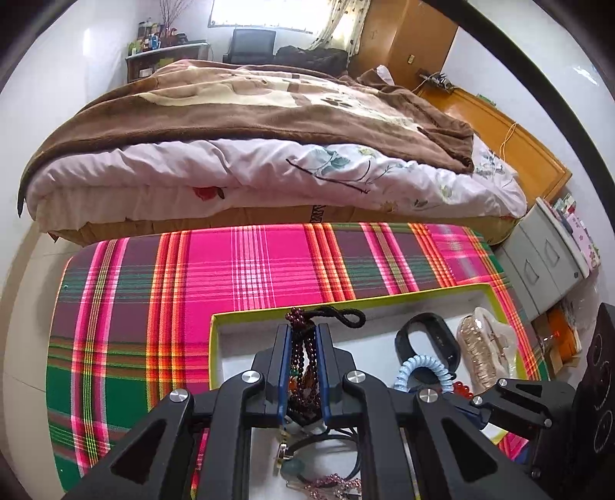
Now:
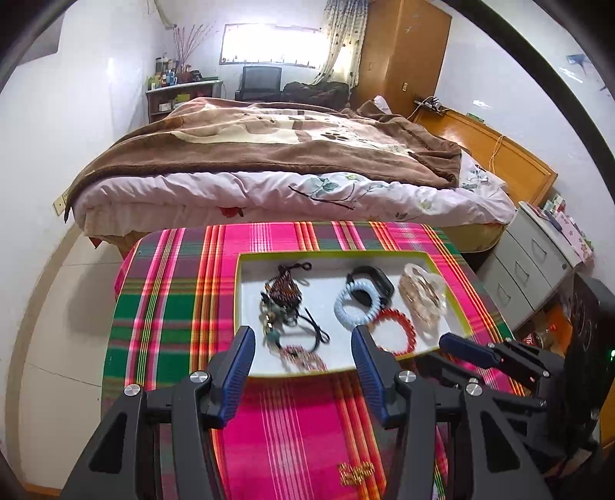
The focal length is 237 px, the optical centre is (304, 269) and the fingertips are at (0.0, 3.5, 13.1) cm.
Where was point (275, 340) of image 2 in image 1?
[295, 472]
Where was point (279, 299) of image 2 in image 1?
[297, 401]
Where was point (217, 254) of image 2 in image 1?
[177, 294]
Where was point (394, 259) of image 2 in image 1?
[452, 297]
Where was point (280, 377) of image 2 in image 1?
out of view
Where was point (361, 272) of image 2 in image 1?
[414, 321]
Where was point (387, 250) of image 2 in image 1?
[443, 284]
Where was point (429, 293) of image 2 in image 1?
[498, 353]
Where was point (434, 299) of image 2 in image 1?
[502, 362]
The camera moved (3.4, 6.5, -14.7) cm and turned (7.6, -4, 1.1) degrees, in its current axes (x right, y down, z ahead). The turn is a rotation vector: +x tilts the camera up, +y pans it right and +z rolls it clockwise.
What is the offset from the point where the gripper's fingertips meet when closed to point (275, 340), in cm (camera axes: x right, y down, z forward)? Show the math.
In image 1: (295, 472)
Lens distortion: too large to triangulate
Depth ≈ 23.5 cm
Right of the camera ≈ -3.1 cm
Down from the camera ≈ 7.3 cm
From the fingertips = (right, down, depth) - fingertips = (-3.1, 7.3, 23.5) - (0.0, 3.5, 13.1) = (-3.1, 3.8, 10.4) cm
Between the fingers? no
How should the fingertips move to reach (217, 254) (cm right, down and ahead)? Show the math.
In image 1: (177, 294)
Lens distortion: noticeable, but triangulation still works here
Without the rotation = (177, 294) rotated by (-7.6, 4, -1.1) degrees = (196, 327)
Shift in y = 327 - 254 = 73 px
Pixels from centre = 327 - 269 = 58 px
Depth = (focal length × move down - pixels from centre × move ahead) / shift = (237 × 6.5 - 58 × (-14.7)) / 73 = (1540.5 - (-852.6)) / 73 = 2393.1 / 73 = 32.8 cm
Right of the camera ≈ -12.7 cm
Down from the camera ≈ -2.1 cm
From the fingertips = (right, down, depth) - fingertips = (-12.7, -2.1, 32.8) - (0.0, 3.5, 13.1) = (-12.7, -5.6, 19.7) cm
Between the fingers? no
